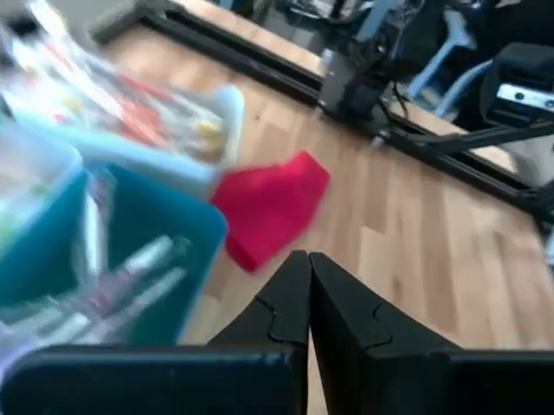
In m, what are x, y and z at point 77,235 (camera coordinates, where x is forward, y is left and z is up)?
(0.277, 0.149, -0.021)

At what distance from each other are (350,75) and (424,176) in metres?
0.23

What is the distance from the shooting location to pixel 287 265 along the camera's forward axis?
0.10 m

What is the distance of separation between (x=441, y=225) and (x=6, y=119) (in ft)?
1.73

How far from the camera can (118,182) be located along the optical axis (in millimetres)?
317

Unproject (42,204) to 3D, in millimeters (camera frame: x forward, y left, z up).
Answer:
(266, 169, 2)

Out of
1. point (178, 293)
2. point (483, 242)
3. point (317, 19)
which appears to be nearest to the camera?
point (178, 293)

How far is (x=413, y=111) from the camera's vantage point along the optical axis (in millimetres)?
722

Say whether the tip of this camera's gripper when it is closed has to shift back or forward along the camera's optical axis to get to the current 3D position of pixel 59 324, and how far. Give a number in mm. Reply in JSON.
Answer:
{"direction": "forward", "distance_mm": 117}

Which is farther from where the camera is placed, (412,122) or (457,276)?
(412,122)

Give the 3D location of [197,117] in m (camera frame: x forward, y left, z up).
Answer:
(0.416, 0.088, 0.101)

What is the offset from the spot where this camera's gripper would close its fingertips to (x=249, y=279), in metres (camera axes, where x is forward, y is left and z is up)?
(0.262, 0.036, -0.052)

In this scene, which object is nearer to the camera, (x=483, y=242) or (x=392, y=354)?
(x=392, y=354)

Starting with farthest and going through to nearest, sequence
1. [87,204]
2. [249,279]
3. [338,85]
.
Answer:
1. [338,85]
2. [249,279]
3. [87,204]

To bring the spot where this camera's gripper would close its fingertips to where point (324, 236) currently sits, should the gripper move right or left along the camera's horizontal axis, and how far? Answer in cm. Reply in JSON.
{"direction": "right", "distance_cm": 4.7}

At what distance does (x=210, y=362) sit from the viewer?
0.113ft

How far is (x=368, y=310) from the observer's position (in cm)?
7.0

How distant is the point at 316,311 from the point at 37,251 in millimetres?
264

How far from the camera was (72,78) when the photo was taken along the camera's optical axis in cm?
31.7

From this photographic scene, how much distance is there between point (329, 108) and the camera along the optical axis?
1.933ft

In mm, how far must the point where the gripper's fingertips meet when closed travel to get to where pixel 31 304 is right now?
211

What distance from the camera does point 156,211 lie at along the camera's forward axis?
13.15 inches

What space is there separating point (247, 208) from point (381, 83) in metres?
0.32

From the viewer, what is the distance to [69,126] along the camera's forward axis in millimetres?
301

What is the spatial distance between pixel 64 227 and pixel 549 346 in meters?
0.56

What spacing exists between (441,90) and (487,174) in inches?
59.07

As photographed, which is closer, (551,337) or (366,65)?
(551,337)
